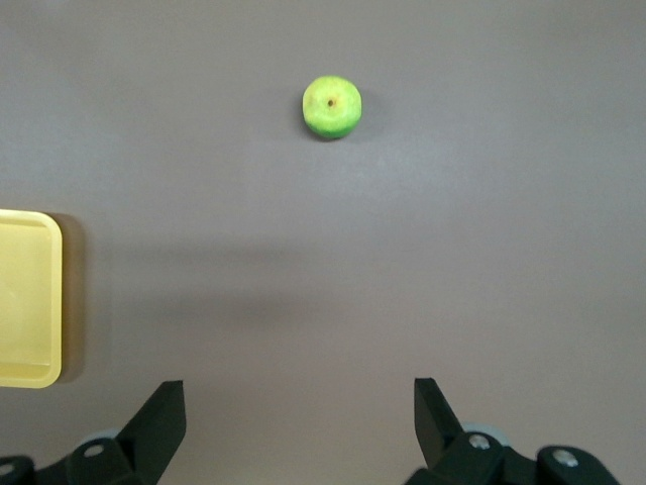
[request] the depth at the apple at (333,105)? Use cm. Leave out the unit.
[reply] 50.6
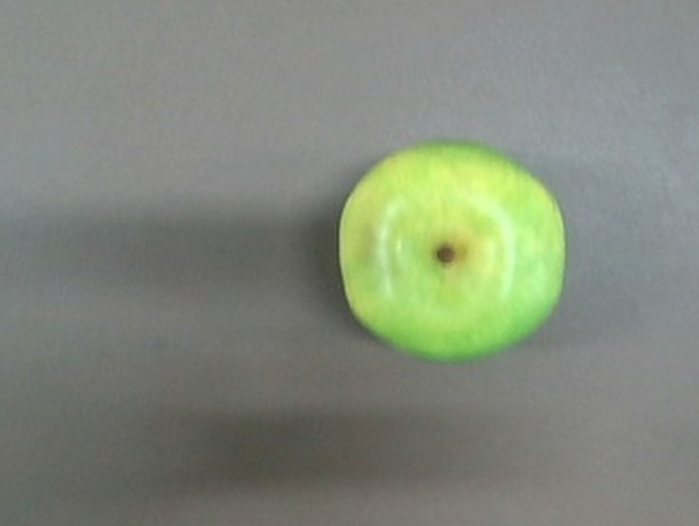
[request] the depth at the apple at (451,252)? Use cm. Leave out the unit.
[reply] 26.4
